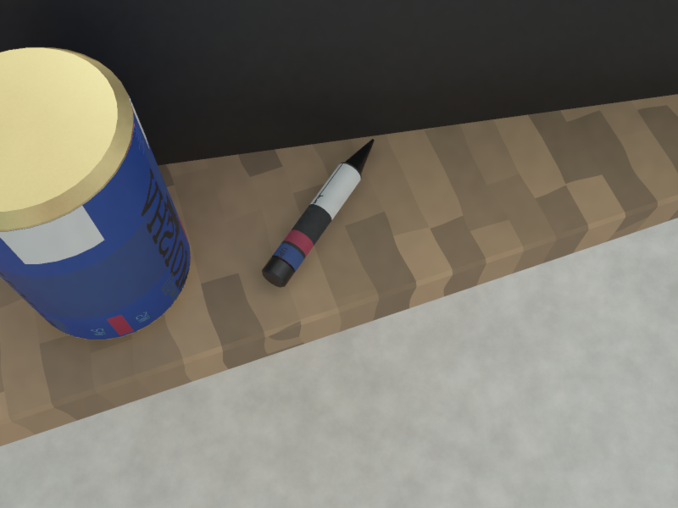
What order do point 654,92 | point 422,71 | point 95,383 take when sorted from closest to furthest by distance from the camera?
point 95,383 → point 422,71 → point 654,92

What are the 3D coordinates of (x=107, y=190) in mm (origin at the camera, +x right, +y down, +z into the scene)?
(-75, -21, 223)

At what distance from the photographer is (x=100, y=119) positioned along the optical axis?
0.742 feet

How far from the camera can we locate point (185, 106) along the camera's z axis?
1.027 ft

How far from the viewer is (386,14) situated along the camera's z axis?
0.284 meters

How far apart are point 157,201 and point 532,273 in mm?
1188

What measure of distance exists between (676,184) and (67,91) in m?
0.285

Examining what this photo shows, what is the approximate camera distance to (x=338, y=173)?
0.333 meters

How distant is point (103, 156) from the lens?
0.722 feet

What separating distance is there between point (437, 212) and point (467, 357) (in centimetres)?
98.6

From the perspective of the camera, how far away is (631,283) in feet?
4.430

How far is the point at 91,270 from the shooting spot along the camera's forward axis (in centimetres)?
24.8

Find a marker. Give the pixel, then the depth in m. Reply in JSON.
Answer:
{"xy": [315, 218], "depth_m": 0.321}

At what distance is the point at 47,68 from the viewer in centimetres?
23.6

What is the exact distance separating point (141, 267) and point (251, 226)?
7.6 centimetres

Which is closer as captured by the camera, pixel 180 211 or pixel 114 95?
pixel 114 95

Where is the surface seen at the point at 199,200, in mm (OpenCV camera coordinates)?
(-69, -27, 341)

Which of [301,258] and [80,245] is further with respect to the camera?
[301,258]
